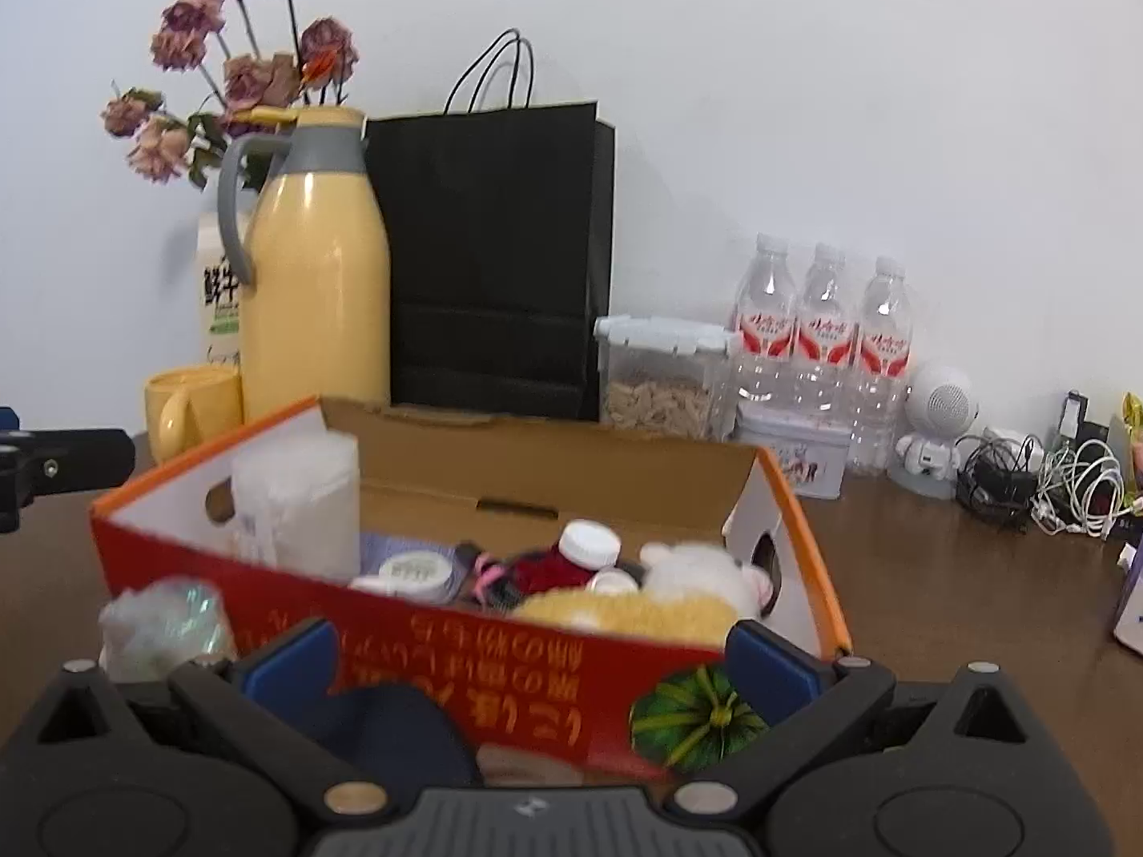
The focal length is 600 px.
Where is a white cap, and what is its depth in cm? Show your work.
Pixel: (588, 542)
Edge pixels: (561, 533), (619, 556)
Size in pixels = √((619 − 561)² + (556 − 533)²) = 62 px
Physical size ≈ 3.0 cm
Distance from the camera = focal length × physical size / size in pixels = 600 × 3.0 / 62 = 29.0 cm
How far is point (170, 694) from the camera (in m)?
0.077
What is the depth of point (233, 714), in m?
0.070
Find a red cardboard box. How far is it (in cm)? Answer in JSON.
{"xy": [503, 484], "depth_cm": 42.2}
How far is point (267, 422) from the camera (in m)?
0.370
